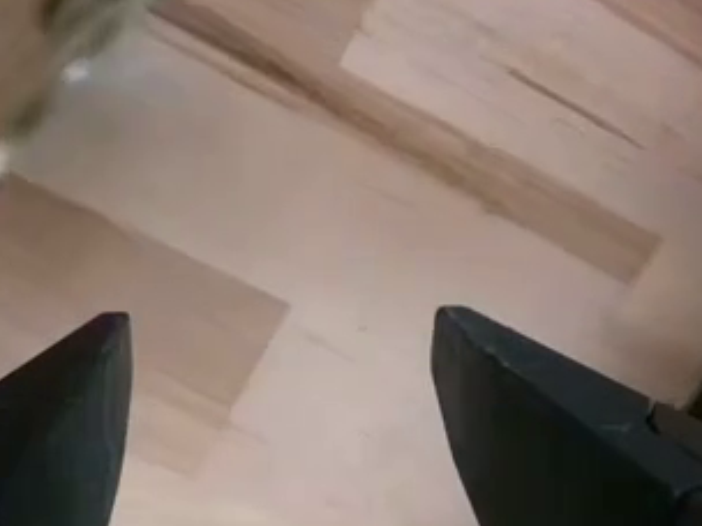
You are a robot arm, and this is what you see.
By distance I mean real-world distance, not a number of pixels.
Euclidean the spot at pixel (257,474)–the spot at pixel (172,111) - 3 inches
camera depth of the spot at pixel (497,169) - 6 inches
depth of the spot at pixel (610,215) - 6 inches
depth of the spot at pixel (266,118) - 5 inches
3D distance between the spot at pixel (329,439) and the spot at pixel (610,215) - 3 inches
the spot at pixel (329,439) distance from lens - 6 inches
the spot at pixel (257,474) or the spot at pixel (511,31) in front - the spot at pixel (511,31)
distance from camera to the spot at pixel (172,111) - 5 inches
